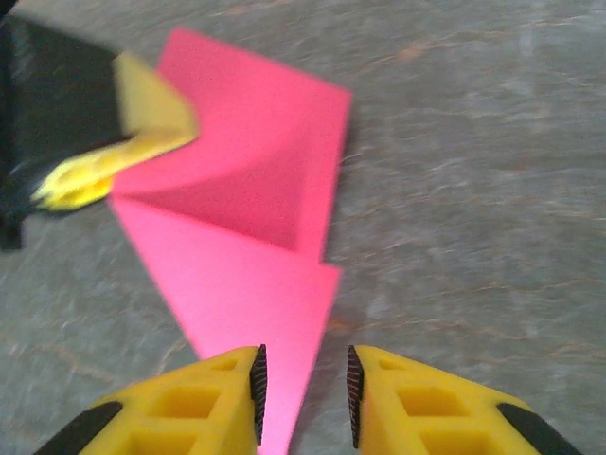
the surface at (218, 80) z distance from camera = 17.6 cm
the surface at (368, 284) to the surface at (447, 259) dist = 3.7 cm
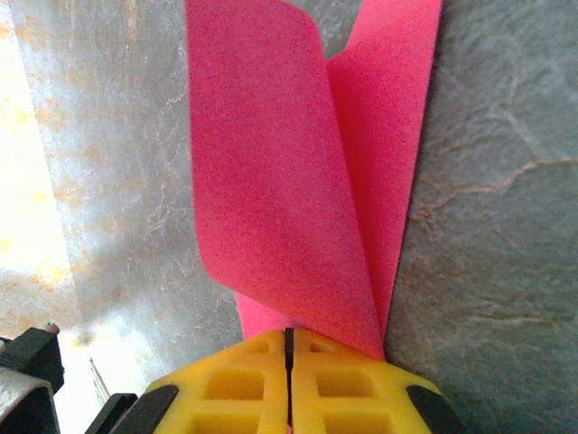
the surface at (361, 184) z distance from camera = 6.9 cm
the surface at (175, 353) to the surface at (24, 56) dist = 55.4 cm
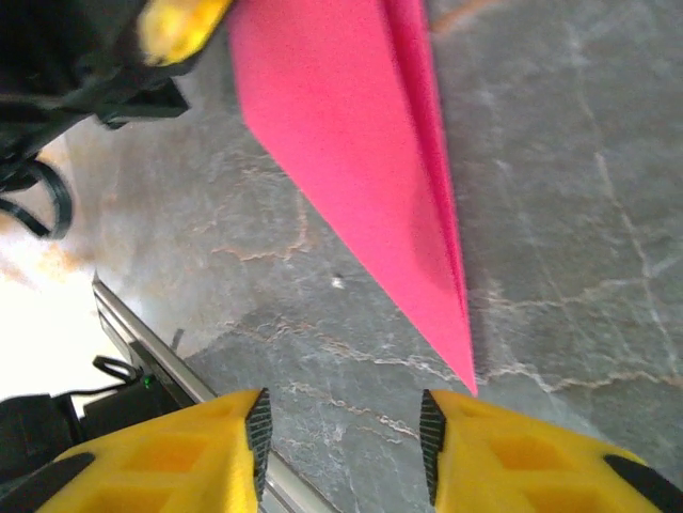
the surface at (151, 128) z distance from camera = 25.8 cm
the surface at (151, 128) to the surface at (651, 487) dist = 28.2 cm
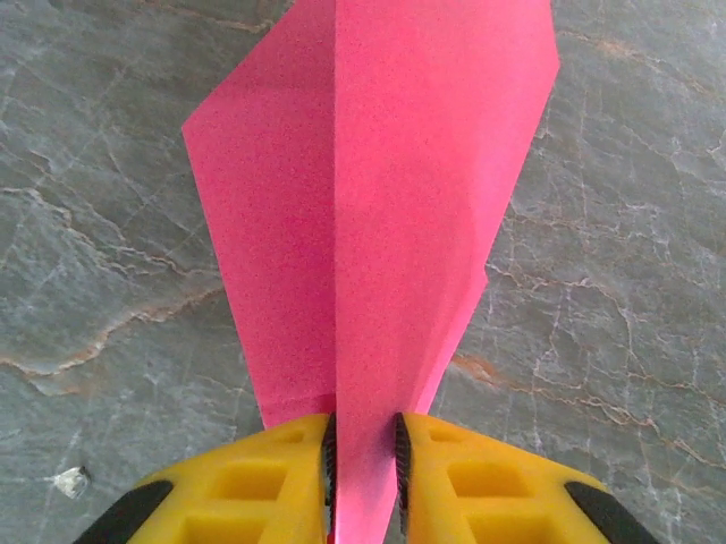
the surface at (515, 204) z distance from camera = 14.6 cm
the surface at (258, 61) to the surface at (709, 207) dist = 17.6 cm
